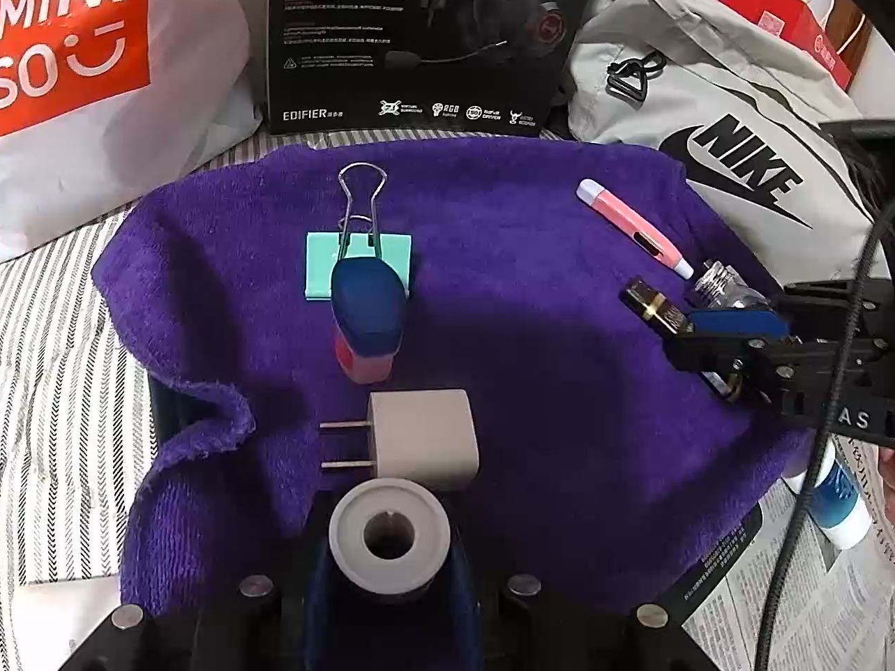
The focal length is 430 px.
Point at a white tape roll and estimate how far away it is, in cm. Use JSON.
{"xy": [388, 529], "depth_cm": 10.3}
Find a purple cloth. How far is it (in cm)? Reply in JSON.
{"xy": [617, 470], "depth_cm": 14.6}
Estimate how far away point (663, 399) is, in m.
0.164
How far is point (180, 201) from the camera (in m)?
0.154
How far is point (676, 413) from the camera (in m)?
0.161
